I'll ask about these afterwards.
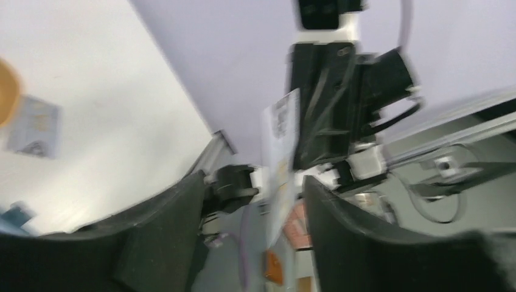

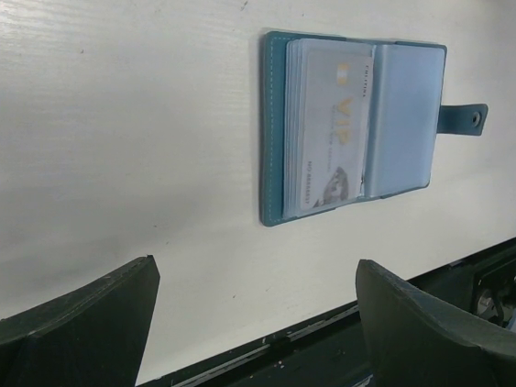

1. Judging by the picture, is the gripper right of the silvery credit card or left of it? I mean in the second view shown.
Left
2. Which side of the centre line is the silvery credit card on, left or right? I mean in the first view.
Left
